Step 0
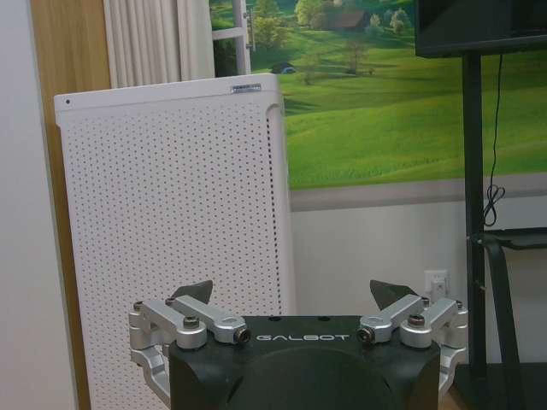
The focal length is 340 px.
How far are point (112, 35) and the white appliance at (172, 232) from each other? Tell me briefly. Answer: Looks like 811 millimetres.
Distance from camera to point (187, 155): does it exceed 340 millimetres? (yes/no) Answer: yes
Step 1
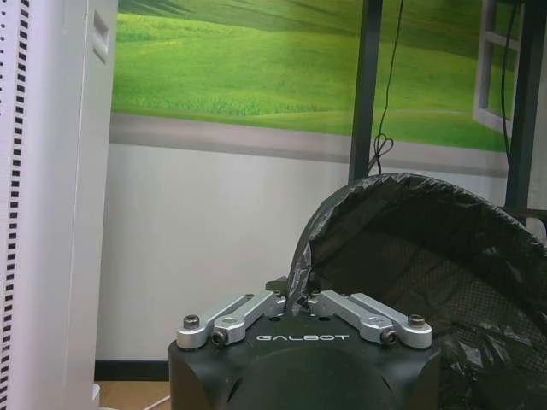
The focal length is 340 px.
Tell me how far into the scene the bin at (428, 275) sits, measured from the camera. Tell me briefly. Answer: About 289 millimetres.
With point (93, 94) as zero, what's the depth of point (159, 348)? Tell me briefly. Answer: 384 millimetres more distance.
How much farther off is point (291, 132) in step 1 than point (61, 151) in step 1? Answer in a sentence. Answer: I'd say 517 millimetres.
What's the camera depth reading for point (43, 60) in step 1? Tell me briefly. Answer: Approximately 453 millimetres.
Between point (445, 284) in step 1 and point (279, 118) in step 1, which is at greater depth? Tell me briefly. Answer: Looks like point (279, 118) in step 1.
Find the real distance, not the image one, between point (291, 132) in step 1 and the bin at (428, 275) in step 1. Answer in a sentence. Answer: They're about 794 millimetres apart.
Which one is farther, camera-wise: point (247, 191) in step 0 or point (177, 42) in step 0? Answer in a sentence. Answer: Point (177, 42) in step 0 is deeper.
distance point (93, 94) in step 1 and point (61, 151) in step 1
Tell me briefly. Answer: Roughly 167 millimetres.
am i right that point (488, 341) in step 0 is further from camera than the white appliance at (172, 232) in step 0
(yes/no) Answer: yes
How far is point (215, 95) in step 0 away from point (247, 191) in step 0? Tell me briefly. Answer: About 238 millimetres, straight-line.
